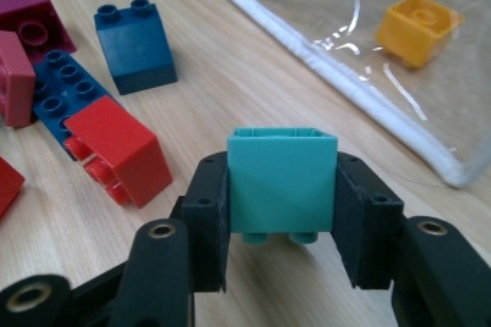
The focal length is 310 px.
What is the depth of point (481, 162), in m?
0.12
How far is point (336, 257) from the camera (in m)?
0.12
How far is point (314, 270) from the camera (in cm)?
11.6
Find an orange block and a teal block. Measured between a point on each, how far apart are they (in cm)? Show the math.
Orange block: at (418, 29), depth ≈ 16.0 cm
Teal block: at (280, 187), depth ≈ 8.7 cm
Difference in the image plane ≈ 10.7 cm
Depth difference = 16.0 − 8.7 = 7.3 cm
Total distance = √(difference in the image plane² + depth difference²) = √(10.7² + 7.3²) = 13.0 cm
